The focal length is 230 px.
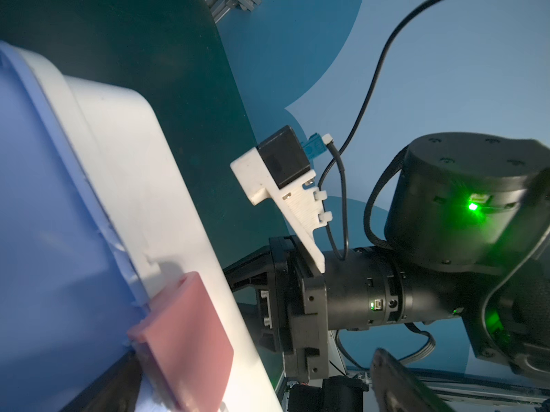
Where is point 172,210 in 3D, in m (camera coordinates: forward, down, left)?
(0.124, 0.003, 0.057)

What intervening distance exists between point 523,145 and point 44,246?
0.233 meters

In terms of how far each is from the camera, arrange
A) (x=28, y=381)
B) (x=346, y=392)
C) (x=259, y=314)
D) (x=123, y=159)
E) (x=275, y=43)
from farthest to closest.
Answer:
(x=275, y=43) → (x=346, y=392) → (x=259, y=314) → (x=123, y=159) → (x=28, y=381)

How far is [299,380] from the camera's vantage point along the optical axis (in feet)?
0.467

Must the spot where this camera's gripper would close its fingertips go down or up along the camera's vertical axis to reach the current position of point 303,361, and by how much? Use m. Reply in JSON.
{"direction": "down", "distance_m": 0.033}

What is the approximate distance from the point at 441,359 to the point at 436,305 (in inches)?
25.27

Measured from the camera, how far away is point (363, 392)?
36.7 cm

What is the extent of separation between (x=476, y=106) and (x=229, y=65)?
49.0 centimetres

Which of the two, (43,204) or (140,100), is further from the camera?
(140,100)

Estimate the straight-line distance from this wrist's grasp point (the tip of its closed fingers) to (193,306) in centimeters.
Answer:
3.3

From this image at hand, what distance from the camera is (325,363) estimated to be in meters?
0.134

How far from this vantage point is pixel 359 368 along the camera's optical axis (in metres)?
0.594

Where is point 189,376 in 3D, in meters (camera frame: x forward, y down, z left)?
(0.085, 0.063, 0.034)

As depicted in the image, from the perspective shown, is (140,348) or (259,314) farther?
(259,314)

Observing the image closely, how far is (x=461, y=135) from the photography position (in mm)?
151

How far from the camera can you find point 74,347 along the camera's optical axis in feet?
0.250

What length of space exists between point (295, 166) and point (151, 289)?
0.099 meters

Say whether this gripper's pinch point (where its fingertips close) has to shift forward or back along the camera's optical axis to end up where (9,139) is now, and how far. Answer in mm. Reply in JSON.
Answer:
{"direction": "back", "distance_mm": 17}

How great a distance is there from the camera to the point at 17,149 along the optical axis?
7.4cm

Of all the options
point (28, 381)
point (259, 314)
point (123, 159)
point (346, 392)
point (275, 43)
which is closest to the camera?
point (28, 381)

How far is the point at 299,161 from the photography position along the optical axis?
143 millimetres

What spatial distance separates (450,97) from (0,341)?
616 mm

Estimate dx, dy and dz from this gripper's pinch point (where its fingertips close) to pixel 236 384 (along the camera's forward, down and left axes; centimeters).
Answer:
(4.6, 4.8, 1.6)

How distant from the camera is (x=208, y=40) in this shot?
18.94 inches

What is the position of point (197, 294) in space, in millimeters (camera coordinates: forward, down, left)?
(106, 40, 37)

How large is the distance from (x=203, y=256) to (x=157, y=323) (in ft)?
0.187

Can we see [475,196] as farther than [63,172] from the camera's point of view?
Yes
